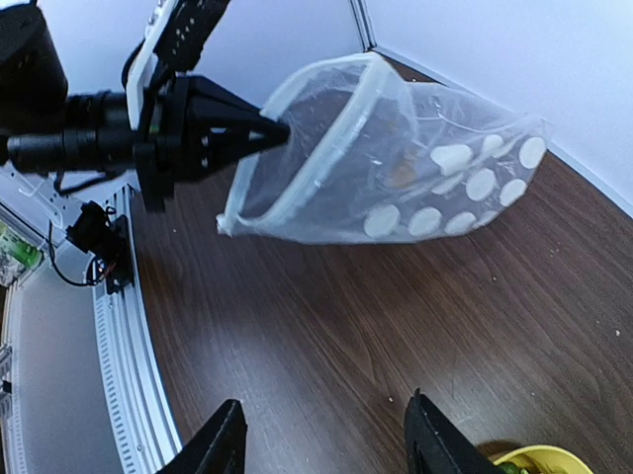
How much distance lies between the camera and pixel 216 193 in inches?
24.03

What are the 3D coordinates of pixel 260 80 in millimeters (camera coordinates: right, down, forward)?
(-147, -374, 745)

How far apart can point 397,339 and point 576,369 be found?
0.222 m

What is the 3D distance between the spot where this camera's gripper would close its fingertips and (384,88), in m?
0.180

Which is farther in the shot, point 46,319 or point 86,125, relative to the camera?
point 46,319

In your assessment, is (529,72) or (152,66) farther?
(529,72)

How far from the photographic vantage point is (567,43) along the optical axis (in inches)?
12.72

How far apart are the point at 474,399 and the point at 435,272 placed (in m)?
0.164

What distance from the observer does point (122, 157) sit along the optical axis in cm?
18.8

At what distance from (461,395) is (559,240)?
240mm

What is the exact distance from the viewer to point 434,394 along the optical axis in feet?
1.070

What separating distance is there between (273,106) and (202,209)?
0.421 meters

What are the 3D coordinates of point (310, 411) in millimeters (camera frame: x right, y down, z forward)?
(-13, 206, 355)

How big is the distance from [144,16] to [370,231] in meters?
0.643

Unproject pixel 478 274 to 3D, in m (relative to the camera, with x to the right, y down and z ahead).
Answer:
(0.195, 0.049, 0.385)

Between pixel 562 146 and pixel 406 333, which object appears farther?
pixel 562 146

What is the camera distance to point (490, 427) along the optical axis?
0.940 feet

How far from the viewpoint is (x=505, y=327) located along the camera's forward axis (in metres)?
0.339

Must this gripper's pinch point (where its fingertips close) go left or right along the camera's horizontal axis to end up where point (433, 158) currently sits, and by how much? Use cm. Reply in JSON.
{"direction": "right", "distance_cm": 8.0}

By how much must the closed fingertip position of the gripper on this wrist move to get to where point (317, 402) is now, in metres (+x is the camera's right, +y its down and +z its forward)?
(-0.006, 0.141, 0.267)

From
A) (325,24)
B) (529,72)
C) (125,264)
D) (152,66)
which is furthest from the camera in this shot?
(325,24)

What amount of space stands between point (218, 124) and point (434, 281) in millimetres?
314

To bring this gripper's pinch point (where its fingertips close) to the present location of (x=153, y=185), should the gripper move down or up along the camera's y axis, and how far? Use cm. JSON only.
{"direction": "up", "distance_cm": 8.5}

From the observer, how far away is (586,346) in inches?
11.45

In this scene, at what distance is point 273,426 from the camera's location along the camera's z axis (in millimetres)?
356

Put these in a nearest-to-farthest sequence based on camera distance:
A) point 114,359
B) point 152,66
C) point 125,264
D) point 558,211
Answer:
point 152,66, point 558,211, point 114,359, point 125,264

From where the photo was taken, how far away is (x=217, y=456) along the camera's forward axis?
0.211ft
